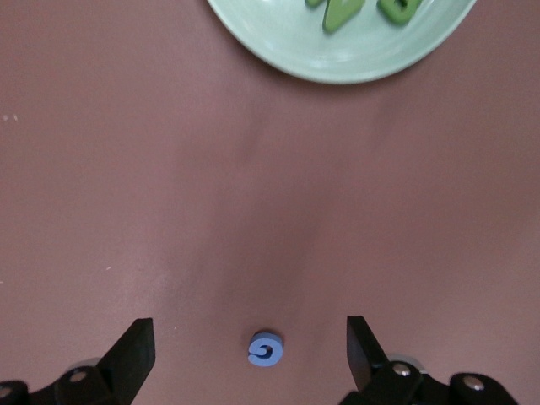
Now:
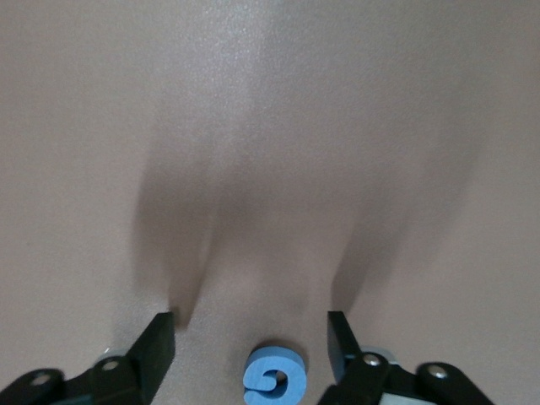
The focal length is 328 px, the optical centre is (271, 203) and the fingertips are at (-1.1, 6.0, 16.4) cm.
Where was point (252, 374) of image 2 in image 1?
[253, 346]
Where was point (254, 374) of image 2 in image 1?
[255, 346]
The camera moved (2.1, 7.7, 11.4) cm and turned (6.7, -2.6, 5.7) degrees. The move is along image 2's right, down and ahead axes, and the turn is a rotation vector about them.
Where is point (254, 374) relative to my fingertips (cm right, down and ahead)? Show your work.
Match in image 1: (255, 346)
Lens distortion: small
With the camera's turn undone = (255, 346) rotated by (-6.7, 2.6, -5.7) degrees = (287, 394)
Disparity in x = 287 − 254 = 33 px
Pixels from centre = 287 − 271 = 16 px
Depth = (focal length × move right − pixels from centre × move ahead) ÷ disparity = (328 × 2.1 − 16 × 11.4) ÷ 33 = (688.8 − 182.4) ÷ 33 = 506.4 ÷ 33 = 15.3 cm
Right of the camera = (x − centre x) × depth ÷ focal length = (254 − 271) × 15.3 ÷ 328 = -0.8 cm
Down from the camera = (y − centre y) × depth ÷ focal length = (374 − 203) × 15.3 ÷ 328 = 8.0 cm
From the fingertips = (right, down, depth) − fingertips = (-0.8, 8.0, 15.3) − (-1.1, 6.0, 16.4) = (0.3, 2.0, -1.1) cm
Between the fingers? no
